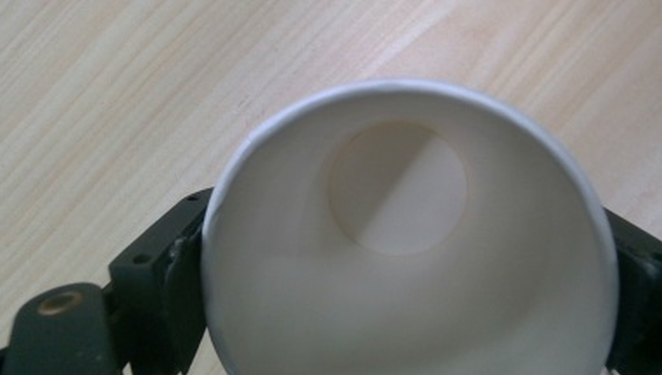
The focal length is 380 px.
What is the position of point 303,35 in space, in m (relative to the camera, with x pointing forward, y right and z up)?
(0.172, -0.013, 0.070)

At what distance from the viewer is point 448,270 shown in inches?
4.48

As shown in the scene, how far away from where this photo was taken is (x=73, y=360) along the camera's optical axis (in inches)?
1.99

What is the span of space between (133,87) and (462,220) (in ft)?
0.531

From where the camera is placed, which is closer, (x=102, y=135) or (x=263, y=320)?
(x=263, y=320)

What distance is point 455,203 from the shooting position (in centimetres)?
14.3

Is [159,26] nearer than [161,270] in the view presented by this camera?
No

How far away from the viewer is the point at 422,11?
0.540 feet

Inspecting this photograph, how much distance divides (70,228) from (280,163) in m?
0.154

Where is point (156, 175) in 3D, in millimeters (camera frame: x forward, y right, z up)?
(180, -82, 6)

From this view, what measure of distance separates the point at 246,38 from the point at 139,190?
8.8cm

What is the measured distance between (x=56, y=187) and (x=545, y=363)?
213mm

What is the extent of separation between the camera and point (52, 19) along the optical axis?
188mm

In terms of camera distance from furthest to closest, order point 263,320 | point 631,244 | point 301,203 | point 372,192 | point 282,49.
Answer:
point 282,49 → point 372,192 → point 301,203 → point 263,320 → point 631,244

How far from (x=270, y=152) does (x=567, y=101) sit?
142 millimetres

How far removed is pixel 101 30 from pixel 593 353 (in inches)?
8.88

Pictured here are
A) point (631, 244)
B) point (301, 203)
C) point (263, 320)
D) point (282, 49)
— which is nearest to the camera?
point (631, 244)

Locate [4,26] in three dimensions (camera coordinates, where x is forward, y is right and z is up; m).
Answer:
(0.190, -0.162, 0.080)

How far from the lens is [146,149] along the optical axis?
18.1 centimetres

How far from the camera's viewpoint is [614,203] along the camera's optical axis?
15.3cm

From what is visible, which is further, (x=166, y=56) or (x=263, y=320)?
(x=166, y=56)

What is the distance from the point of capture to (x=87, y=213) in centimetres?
18.4

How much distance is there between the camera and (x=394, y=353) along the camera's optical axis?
0.093 metres
